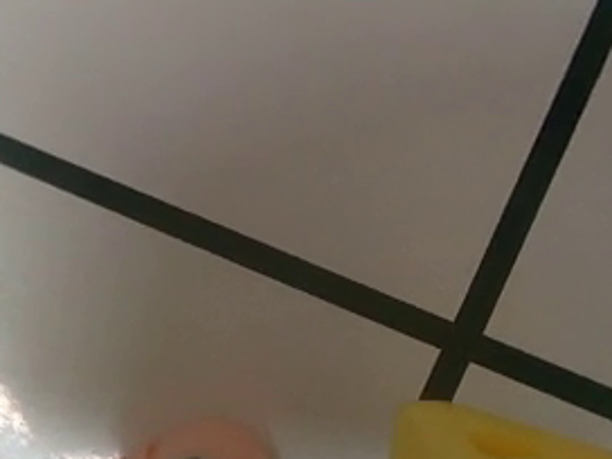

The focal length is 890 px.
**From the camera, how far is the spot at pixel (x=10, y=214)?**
4.6 in

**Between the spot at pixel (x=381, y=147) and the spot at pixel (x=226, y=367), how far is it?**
1.4 in

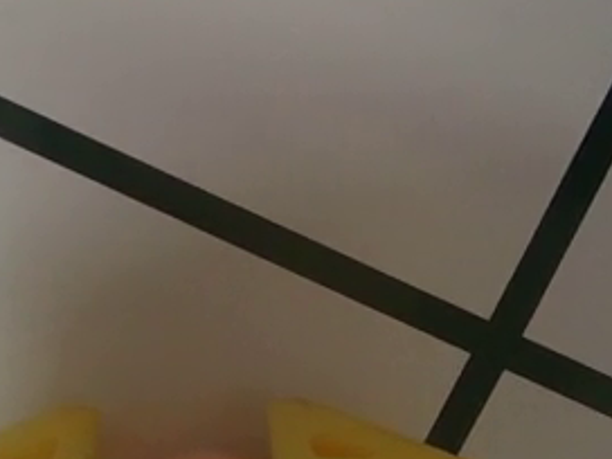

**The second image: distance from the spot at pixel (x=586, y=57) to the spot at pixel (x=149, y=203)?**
1.9 in

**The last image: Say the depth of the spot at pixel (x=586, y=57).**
3.7 in

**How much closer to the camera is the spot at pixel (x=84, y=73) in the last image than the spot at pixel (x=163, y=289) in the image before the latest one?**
1.3 in

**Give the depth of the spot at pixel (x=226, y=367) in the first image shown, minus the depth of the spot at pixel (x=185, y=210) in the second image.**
1.2 in

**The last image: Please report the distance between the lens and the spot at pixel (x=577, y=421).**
4.1 in

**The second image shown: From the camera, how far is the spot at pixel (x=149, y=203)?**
3.6 in

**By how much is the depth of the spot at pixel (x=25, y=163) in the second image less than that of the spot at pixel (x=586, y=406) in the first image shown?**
1.4 in

